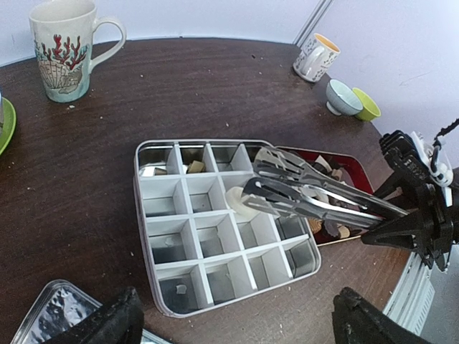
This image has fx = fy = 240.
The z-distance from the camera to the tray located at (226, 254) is 22.4 cm.
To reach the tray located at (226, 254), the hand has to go left.
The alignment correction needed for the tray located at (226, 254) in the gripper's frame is 1.0 cm left and 7.2 cm down.
